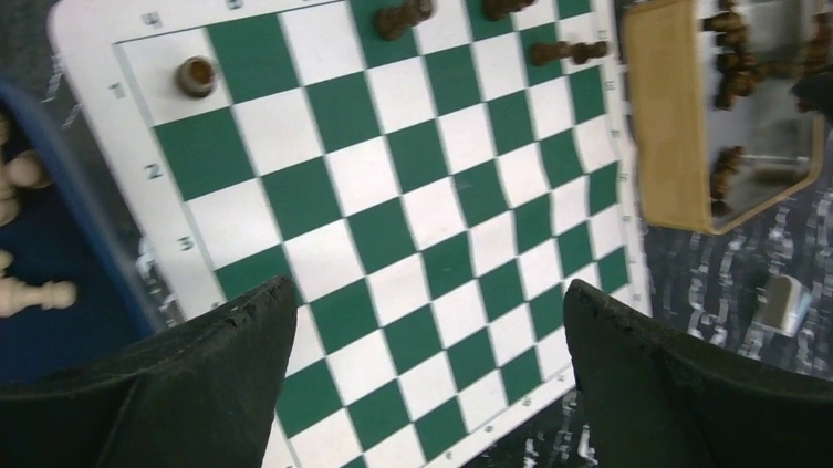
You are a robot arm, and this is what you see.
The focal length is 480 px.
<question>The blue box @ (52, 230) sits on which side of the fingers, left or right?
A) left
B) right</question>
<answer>A</answer>
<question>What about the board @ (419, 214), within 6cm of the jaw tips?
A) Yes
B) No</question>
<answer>B</answer>
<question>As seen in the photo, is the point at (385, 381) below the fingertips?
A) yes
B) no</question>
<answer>A</answer>
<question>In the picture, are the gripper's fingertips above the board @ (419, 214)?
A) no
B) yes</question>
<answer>A</answer>
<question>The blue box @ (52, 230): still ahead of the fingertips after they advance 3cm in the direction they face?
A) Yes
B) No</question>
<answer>A</answer>
